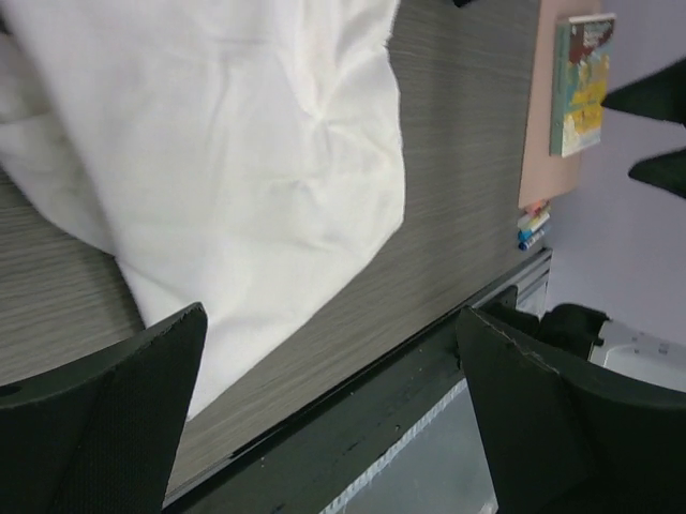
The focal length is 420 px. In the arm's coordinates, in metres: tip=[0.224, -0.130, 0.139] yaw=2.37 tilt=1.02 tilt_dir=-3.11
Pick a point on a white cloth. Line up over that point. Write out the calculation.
White cloth: pixel (232, 125)
Spot straight below the gripper: (190, 267)
Error right in the image ≈ 0.018 m
Error up in the image ≈ 0.069 m
Image right, in the arm's axes = (cos(yaw), sin(yaw)) = (cos(2.37), sin(2.37)) = (-0.717, 0.697)
Image up, in the arm's axes = (-sin(yaw), cos(yaw)) = (-0.697, -0.717)
Move = error right · image right + error up · image up = 0.018 · (-0.717, 0.697) + 0.069 · (-0.697, -0.717) = (-0.061, -0.037) m
New position = tip + move = (0.224, -0.130) + (-0.061, -0.037) = (0.163, -0.167) m
Distance to move = √((-0.061)² + (-0.037)²) = 0.071 m
Lined up to begin with (within 0.02 m)? 0.071 ≥ 0.02, so no
